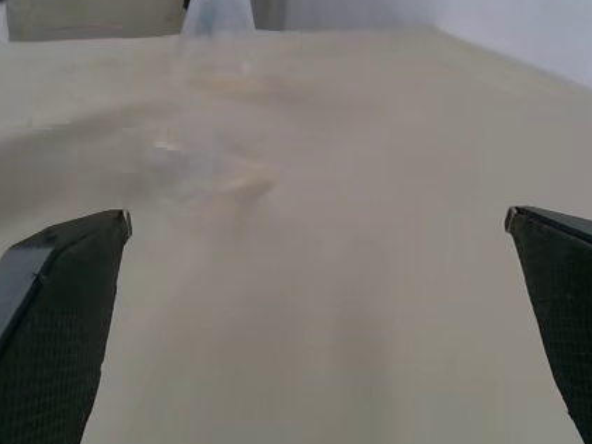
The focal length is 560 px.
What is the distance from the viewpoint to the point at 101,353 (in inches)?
3.49

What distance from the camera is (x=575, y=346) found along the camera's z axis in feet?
0.260

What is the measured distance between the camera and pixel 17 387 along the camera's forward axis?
0.062m

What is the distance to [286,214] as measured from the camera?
349 millimetres

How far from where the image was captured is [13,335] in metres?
0.062

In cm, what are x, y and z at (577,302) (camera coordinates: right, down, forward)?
(4.0, 1.1, 7.9)

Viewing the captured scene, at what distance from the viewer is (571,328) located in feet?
0.265

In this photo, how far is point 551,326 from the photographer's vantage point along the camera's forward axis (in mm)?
87

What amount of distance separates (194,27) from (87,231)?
47.2 centimetres

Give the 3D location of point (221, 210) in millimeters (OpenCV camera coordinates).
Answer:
(-46, -8, 345)

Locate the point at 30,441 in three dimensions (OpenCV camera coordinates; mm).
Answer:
(-31, 26, 65)

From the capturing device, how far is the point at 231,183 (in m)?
0.375

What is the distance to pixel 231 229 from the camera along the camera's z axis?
326 mm
